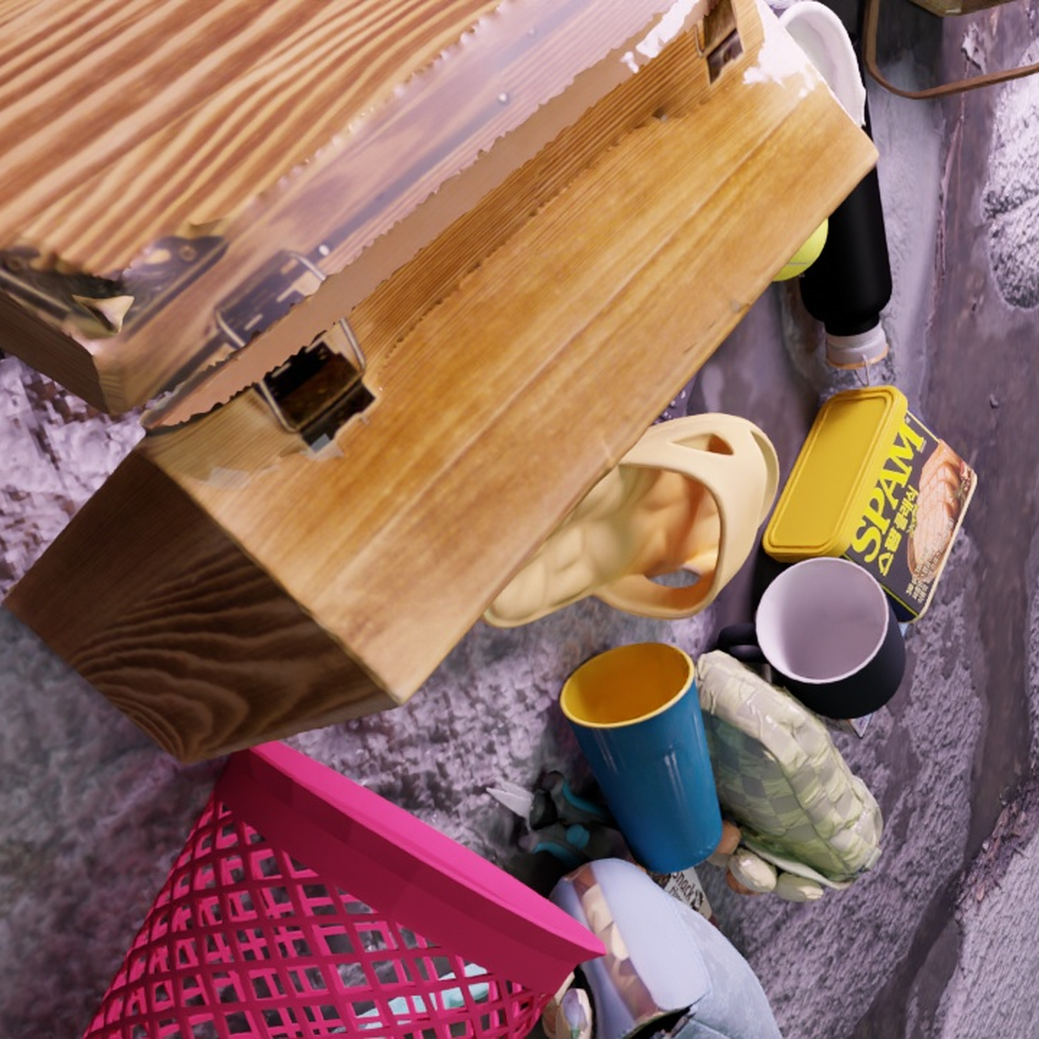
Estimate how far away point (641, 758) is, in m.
0.737
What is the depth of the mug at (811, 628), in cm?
86.8
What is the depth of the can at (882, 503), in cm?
92.4
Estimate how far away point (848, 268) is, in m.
0.831
